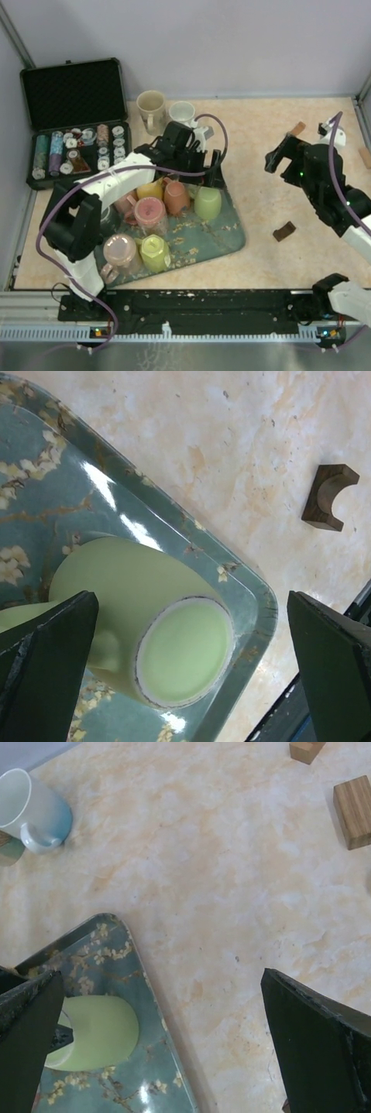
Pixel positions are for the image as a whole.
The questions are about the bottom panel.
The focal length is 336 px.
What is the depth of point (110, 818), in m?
0.486
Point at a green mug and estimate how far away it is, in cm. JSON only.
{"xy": [98, 1032], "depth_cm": 33.8}
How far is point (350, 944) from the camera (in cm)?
32.4
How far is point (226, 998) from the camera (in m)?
0.365
